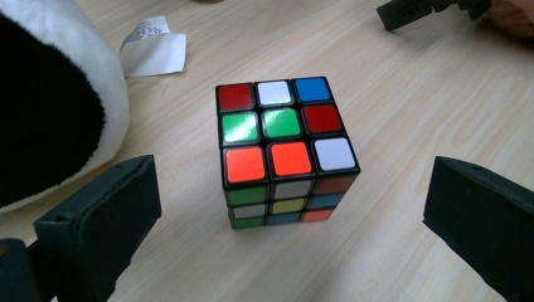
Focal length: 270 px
Was the camera aimed too far right to have the plush panda centred? yes
Excluding the object nearer the right edge of the view, which one remains, the plush panda or the puzzle cube located at (290,166)? the plush panda
In pixel coordinates where y counts downward from the top row, which of the puzzle cube located at (290,166) or the plush panda has the smaller y value? the plush panda
